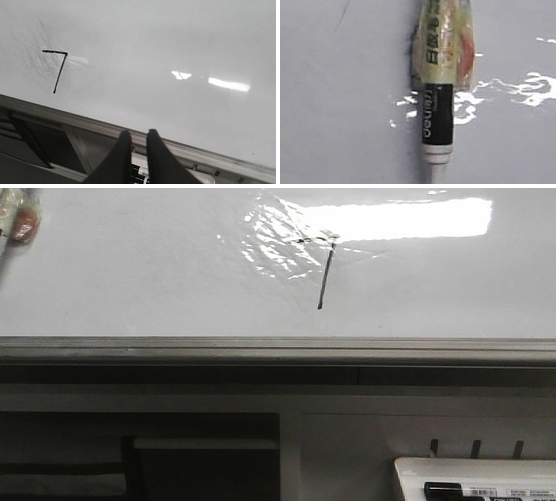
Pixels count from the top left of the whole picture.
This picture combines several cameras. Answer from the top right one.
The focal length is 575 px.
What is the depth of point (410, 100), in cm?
26.7
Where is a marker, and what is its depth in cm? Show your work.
Position in the image: (440, 63)
Endpoints: (422, 54), (456, 55)
Size in pixels = sqrt((456 - 422)**2 + (55 - 54)**2) = 34 px
True size ~ 1.4 cm
Depth = focal length * true size / size in pixels = 575 * 1.4 / 34 = 23.7 cm
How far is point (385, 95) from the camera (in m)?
0.266
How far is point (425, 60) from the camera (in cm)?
24.5
